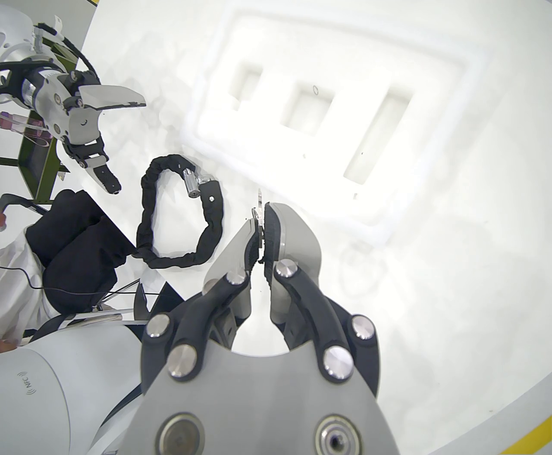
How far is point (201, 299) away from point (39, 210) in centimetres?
126.7

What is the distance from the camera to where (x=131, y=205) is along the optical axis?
421mm

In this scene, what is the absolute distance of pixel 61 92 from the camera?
20.3 centimetres

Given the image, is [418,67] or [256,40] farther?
[256,40]

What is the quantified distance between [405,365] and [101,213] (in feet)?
2.90

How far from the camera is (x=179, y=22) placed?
1.080 feet

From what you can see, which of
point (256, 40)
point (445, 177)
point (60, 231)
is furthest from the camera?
point (60, 231)

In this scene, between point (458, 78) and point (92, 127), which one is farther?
point (92, 127)

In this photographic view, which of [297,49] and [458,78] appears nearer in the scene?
[458,78]

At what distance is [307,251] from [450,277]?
22.5cm

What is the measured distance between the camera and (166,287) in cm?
72.8

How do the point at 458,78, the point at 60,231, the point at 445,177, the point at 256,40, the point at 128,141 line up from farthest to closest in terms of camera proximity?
1. the point at 60,231
2. the point at 128,141
3. the point at 256,40
4. the point at 445,177
5. the point at 458,78

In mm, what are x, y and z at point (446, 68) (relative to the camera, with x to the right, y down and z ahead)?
(167, -140, 171)

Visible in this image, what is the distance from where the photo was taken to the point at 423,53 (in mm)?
178

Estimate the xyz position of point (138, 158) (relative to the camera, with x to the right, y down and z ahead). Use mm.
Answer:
(-253, -119, 399)

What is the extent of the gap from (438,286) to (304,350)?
24.4 centimetres

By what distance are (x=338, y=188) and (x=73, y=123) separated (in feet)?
1.01

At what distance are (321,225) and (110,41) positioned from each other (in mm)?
584

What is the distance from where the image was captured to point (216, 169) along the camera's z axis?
1.073 feet

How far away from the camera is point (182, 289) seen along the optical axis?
383 mm

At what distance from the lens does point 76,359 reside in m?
0.33

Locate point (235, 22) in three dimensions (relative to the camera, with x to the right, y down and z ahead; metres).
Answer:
(-0.040, -0.253, 0.250)

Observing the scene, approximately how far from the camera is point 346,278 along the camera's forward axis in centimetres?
26.3
